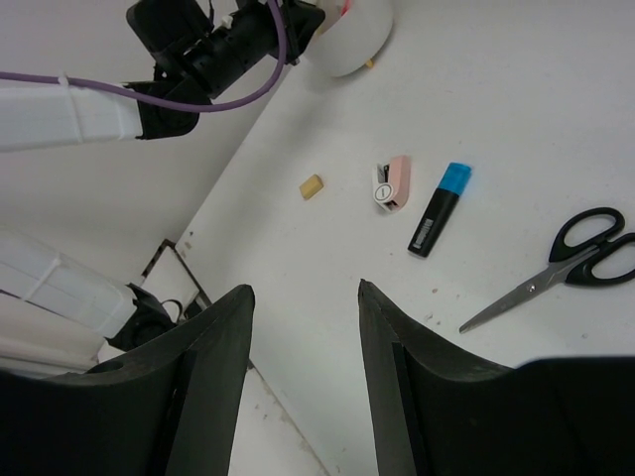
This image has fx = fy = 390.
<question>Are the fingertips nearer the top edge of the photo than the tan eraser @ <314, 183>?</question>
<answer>no</answer>
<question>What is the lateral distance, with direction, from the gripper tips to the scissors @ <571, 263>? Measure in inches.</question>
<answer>right by 8.2 in</answer>
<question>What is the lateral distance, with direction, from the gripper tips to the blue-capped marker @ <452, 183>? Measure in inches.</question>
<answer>right by 5.7 in</answer>
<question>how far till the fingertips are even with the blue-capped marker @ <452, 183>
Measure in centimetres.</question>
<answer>22.1 cm</answer>
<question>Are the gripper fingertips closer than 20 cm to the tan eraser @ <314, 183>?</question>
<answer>no</answer>
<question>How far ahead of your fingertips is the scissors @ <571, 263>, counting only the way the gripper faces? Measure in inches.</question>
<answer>4.1 in</answer>
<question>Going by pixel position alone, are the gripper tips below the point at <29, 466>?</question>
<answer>no</answer>
